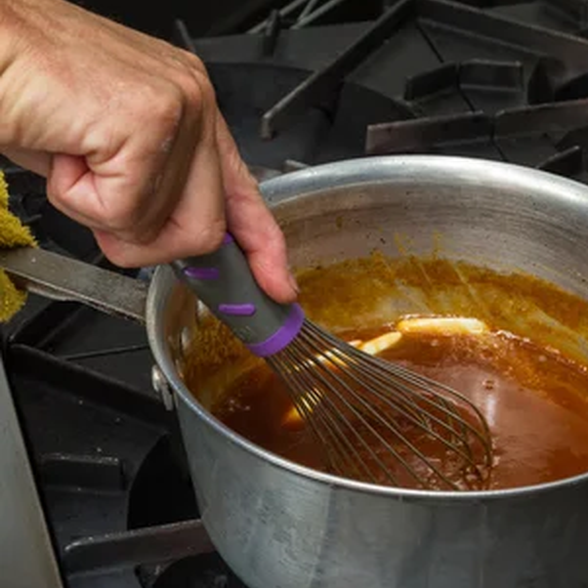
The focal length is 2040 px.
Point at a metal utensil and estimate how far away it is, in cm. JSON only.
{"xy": [350, 387], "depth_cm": 76.6}
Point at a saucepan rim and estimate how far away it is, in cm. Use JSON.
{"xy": [463, 176], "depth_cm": 78.9}
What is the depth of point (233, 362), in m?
0.814
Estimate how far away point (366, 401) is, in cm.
76.9
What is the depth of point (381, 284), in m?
0.839
